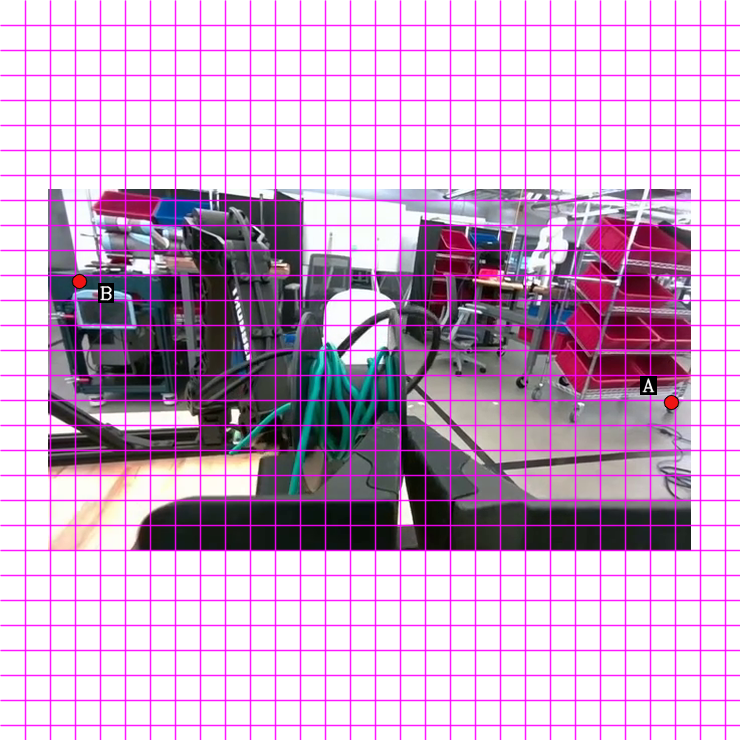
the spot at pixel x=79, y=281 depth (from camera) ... 1.86 m.
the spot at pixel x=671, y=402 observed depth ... 2.95 m.
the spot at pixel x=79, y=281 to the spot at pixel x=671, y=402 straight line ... 4.65 m.
